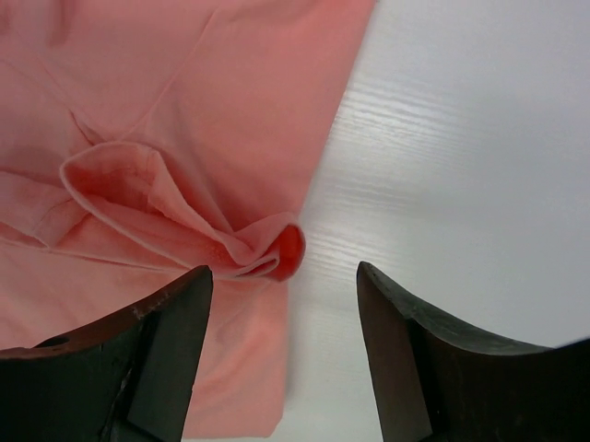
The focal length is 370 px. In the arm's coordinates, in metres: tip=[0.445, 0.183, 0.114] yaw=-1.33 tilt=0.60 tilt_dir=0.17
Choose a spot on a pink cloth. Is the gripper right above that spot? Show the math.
Pink cloth: pixel (164, 123)
Spot straight below the gripper: (283, 247)
Error right in the picture ≈ -0.062 m
Error up in the picture ≈ 0.057 m
Picture right, in the arm's axes = (cos(yaw), sin(yaw)) = (cos(-1.33), sin(-1.33)) = (0.238, -0.971)
Picture up, in the arm's axes = (-sin(yaw), cos(yaw)) = (0.971, 0.238)
Move = error right × picture right + error up × picture up = -0.062 × (0.238, -0.971) + 0.057 × (0.971, 0.238) = (0.041, 0.074) m
Target = tip + move = (0.445, 0.183) + (0.041, 0.074) = (0.486, 0.257) m
Distance to move = √(0.041² + 0.074²) = 0.085 m
Lined up (within 0.02 m)? 0.085 ≥ 0.02, so no
